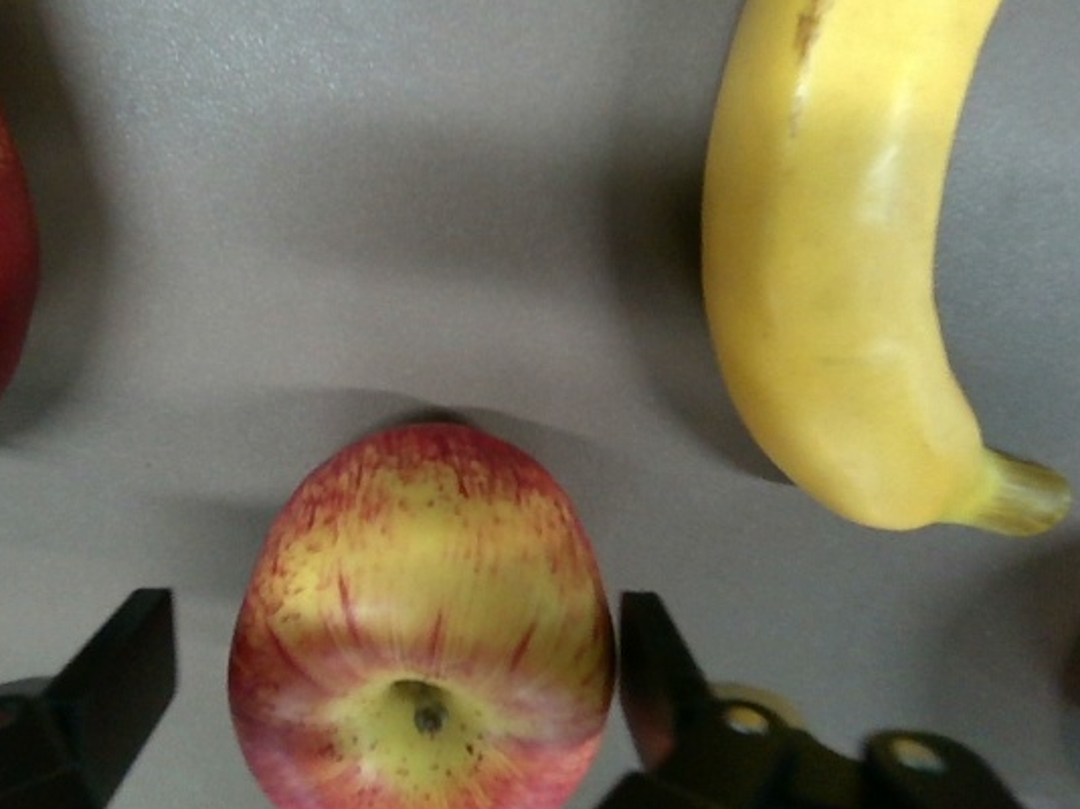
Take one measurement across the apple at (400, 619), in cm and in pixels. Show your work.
Physical span ≈ 6.4 cm
Edge pixels: (237, 619), (609, 619)
Apparent span = 609 − 237 = 372 px
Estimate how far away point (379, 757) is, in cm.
13.1
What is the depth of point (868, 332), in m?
0.136
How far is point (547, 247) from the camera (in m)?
0.171
